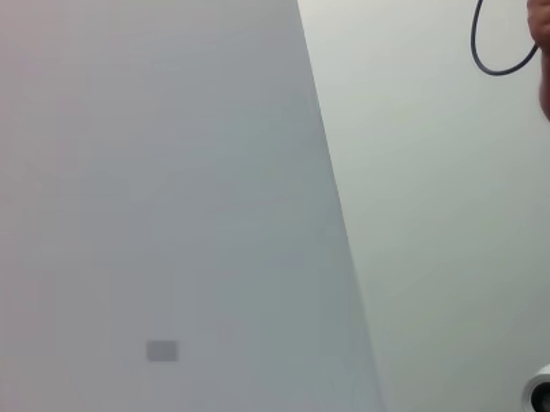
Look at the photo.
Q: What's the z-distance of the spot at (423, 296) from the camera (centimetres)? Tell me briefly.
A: About 172.5 centimetres.
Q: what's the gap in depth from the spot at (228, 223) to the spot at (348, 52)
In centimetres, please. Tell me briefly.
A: 95.1 centimetres behind.
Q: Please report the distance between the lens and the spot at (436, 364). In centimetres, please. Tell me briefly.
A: About 171.5 centimetres from the camera.
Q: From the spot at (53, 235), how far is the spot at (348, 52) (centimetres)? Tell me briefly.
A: I'd say 108.4 centimetres.
